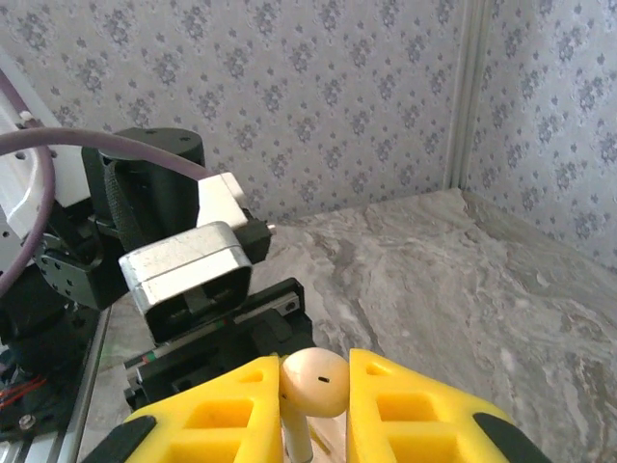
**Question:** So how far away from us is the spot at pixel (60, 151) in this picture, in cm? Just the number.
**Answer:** 25.4

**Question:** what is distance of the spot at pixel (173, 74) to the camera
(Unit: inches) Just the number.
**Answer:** 24.7

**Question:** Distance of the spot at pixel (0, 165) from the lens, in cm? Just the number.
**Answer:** 24.3

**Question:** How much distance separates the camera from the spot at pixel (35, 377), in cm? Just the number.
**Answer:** 40.9

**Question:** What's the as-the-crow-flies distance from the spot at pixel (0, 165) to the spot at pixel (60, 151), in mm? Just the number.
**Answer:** 35

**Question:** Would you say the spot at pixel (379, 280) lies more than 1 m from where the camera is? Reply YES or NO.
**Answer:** NO.

